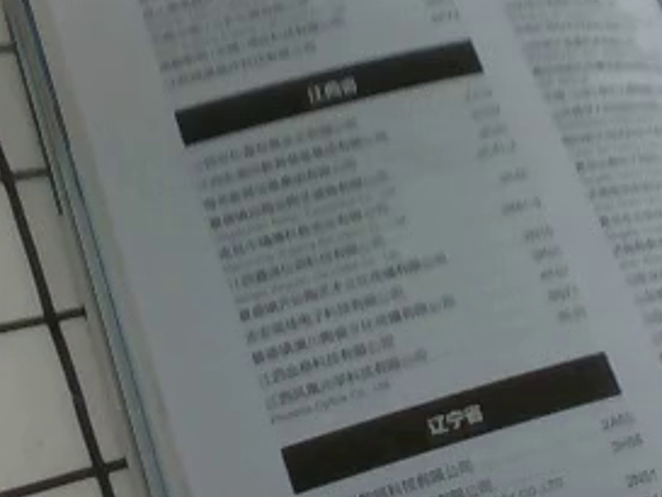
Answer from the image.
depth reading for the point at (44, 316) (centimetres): 35.6
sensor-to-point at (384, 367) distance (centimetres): 34.2
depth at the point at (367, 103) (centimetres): 37.4
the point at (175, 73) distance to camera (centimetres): 37.9
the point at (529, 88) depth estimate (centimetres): 39.0
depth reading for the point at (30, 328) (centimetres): 35.3
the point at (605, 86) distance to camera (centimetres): 40.2
